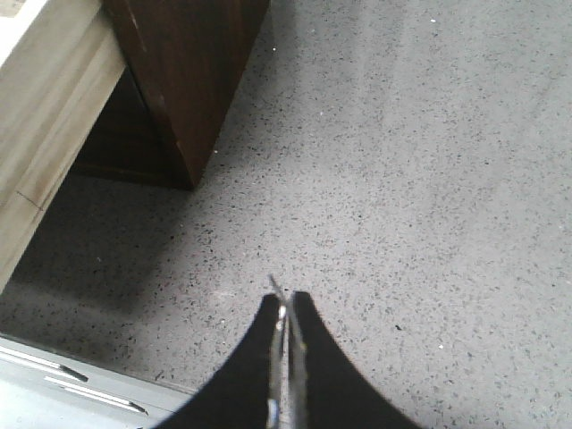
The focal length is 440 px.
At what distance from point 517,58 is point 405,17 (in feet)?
0.38

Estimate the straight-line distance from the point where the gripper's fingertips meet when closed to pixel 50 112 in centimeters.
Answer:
15.1

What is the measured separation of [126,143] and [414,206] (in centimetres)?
20.4

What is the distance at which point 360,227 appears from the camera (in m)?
0.31

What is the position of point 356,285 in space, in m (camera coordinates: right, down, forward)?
(0.044, 0.053, 0.286)

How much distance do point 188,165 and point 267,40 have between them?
188 mm

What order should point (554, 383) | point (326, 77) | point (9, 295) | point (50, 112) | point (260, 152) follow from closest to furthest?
point (50, 112) < point (554, 383) < point (9, 295) < point (260, 152) < point (326, 77)

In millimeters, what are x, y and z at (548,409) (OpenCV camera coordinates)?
(142, 112, 241)

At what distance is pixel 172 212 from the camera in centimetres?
32.3

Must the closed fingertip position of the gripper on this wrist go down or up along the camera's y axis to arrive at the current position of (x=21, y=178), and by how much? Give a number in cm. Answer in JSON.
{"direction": "up", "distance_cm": 4.3}

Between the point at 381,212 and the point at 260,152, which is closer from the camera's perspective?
the point at 381,212

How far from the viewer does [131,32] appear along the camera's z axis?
0.21m

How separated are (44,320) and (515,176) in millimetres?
341

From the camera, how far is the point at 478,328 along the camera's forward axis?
0.27 metres

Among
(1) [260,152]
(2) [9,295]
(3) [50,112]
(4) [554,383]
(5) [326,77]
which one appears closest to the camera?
(3) [50,112]

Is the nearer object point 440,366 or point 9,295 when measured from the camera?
point 440,366

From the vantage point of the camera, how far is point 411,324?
0.27 metres

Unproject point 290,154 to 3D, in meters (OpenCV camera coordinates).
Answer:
(0.001, -0.041, 0.349)

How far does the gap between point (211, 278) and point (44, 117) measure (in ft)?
0.47

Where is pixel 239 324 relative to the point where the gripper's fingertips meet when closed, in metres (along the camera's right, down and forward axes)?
(-0.032, 0.043, 0.158)

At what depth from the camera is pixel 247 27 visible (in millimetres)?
386

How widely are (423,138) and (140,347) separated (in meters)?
0.26

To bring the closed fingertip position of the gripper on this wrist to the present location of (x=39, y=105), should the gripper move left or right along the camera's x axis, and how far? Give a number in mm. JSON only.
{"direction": "left", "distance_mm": 107}

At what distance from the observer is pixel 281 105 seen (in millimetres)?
380

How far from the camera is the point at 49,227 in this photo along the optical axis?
1.054 feet

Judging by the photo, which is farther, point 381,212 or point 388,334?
point 381,212

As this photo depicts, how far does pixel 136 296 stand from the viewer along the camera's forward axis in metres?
0.29
